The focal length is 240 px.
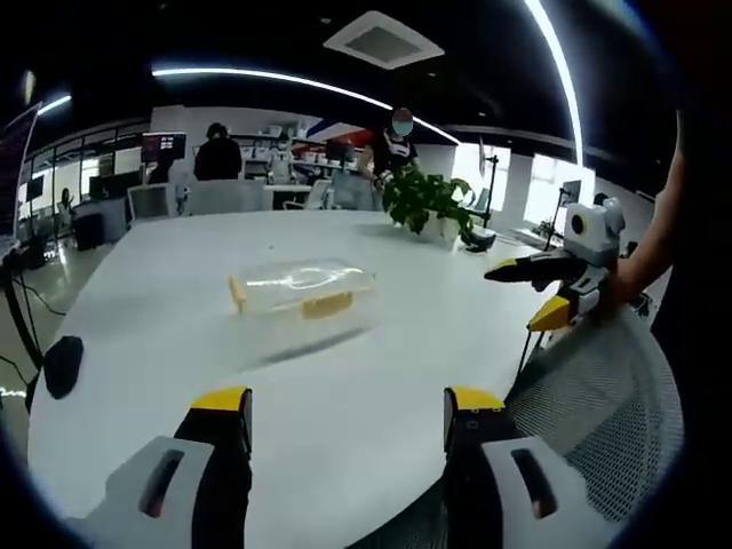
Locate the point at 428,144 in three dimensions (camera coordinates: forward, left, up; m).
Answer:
(5.672, -1.885, 3.578)

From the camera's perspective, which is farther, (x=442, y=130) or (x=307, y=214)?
(x=442, y=130)

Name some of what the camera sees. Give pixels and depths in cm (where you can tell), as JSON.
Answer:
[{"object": "big white desk", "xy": [172, 309], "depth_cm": 29.0}, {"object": "green potted plant", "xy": [429, 201], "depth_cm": 82.2}, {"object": "yellow latch", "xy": [327, 304], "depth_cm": 26.1}, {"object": "clear plastic food container", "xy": [303, 292]}, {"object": "black computer mouse", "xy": [61, 364]}]

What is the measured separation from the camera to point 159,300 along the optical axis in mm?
301

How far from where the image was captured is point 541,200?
13.226 feet

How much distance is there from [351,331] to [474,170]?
5998 millimetres

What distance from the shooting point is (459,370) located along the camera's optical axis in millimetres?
274

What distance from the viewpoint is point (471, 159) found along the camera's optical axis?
4944mm

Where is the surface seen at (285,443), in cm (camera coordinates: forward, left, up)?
(16.0, 6.1, -13.8)

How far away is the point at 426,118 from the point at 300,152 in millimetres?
3058

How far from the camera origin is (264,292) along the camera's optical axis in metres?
0.243

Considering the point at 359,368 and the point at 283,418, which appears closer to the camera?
the point at 283,418

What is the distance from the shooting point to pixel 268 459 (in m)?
0.141

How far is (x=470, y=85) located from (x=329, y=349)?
4.295 metres

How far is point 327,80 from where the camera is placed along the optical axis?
3195mm

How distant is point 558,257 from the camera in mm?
238

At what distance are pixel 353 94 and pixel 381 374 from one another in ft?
16.419

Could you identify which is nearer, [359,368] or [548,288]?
[359,368]
